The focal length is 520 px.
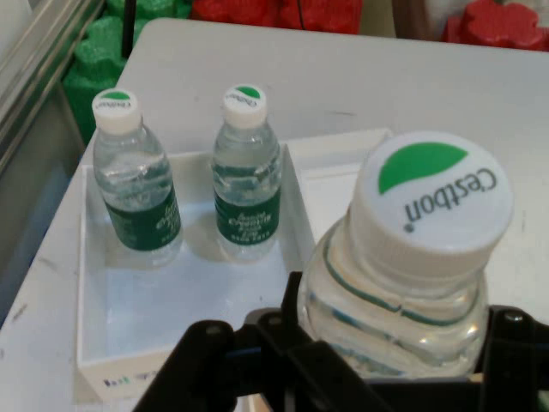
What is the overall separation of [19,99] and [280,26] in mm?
421

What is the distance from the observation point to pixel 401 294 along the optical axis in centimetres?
12.7

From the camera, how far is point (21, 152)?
29.61 inches

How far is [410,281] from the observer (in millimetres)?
121

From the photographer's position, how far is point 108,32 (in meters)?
0.796

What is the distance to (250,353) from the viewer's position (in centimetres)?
12.8

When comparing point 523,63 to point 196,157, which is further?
point 523,63

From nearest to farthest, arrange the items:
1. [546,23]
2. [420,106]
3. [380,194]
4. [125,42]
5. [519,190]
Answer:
[380,194], [519,190], [420,106], [125,42], [546,23]

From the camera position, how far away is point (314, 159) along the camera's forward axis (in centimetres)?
51.8

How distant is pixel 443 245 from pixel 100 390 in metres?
0.362

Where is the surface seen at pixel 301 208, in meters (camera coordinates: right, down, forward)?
(0.024, 0.002, 0.467)

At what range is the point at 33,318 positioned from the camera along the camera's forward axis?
465 millimetres

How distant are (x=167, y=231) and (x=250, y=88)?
0.158 metres

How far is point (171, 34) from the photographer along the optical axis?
0.738m

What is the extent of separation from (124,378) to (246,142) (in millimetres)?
201

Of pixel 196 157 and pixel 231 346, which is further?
pixel 196 157

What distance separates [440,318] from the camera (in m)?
0.130

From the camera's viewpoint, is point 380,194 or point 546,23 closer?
point 380,194

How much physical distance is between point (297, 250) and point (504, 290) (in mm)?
199

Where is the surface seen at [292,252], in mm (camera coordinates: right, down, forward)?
(17, 47, 512)

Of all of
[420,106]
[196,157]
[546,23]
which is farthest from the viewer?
[546,23]

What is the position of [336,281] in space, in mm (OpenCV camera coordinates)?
(17, 20, 139)

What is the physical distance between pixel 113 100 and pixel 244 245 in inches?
7.10
